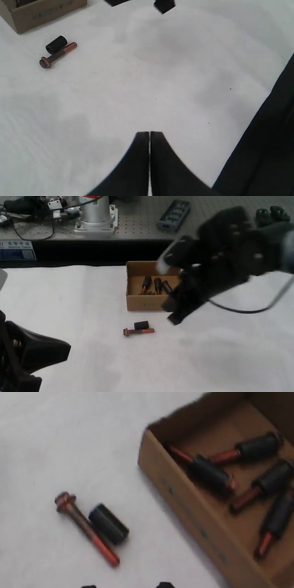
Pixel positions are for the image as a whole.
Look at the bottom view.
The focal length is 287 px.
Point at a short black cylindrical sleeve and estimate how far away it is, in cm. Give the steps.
Pixel: (109, 524)
Edges: (92, 509), (124, 541)
Size in the image = sqrt((124 - 92)^2 + (541 - 509)^2) = 45 px
Real size ≈ 3.7 cm
Depth = focal length * real size / size in the image = 287 * 3.7 / 45 = 23.6 cm
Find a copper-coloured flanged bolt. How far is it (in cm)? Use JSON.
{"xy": [88, 530], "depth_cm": 23.8}
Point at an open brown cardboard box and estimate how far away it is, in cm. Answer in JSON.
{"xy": [196, 531], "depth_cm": 23.8}
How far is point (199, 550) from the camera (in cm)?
24.9
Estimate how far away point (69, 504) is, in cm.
24.0
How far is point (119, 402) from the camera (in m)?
0.293
